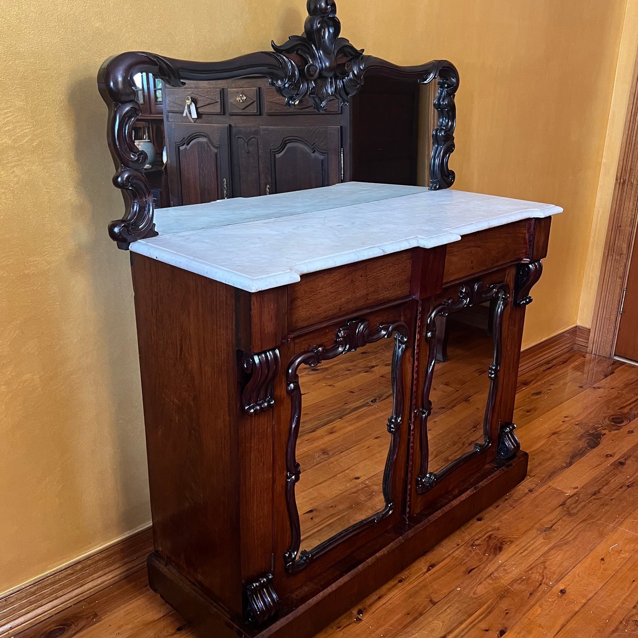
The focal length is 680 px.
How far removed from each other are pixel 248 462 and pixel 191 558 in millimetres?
395

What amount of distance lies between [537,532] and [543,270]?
1418 millimetres

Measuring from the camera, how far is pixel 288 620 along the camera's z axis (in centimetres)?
153

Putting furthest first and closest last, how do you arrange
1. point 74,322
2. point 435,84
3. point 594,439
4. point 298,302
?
point 594,439 > point 435,84 > point 74,322 > point 298,302

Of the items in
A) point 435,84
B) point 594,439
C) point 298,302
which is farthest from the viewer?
point 594,439

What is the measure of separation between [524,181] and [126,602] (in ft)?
6.87

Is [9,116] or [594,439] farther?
[594,439]

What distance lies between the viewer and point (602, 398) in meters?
2.87

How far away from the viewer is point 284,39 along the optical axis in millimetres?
1770

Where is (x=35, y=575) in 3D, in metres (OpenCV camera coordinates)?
(-0.70, 0.63, 1.68)

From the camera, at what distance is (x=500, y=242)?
1.82 meters

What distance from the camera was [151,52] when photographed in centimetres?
151

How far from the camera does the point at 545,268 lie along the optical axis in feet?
10.0

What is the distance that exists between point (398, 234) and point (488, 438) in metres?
0.88

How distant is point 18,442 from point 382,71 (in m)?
1.33

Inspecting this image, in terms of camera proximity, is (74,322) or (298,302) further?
(74,322)

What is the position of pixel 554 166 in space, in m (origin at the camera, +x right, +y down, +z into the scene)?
(1.00, -0.64, 2.86)

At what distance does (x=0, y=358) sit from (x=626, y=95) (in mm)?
2761

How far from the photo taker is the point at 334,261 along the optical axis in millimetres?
1329

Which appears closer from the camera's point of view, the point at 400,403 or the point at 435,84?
the point at 400,403

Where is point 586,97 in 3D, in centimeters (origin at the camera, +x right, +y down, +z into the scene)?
(114, -94, 289)

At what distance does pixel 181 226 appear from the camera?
1.55m

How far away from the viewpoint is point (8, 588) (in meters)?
1.64
